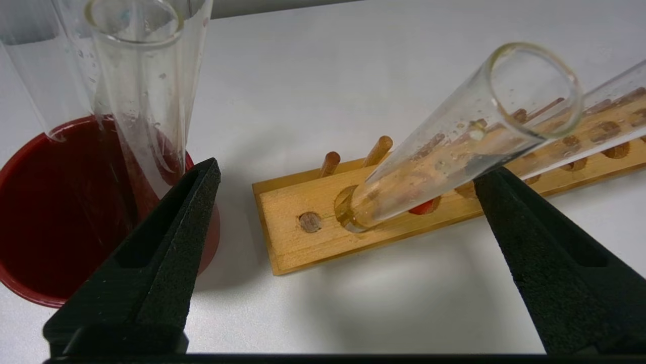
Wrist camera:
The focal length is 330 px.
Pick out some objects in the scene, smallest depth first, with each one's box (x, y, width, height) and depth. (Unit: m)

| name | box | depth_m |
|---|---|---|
| wooden test tube rack | [253, 136, 393, 139] | 0.141 |
| red cup | [0, 117, 220, 190] | 0.157 |

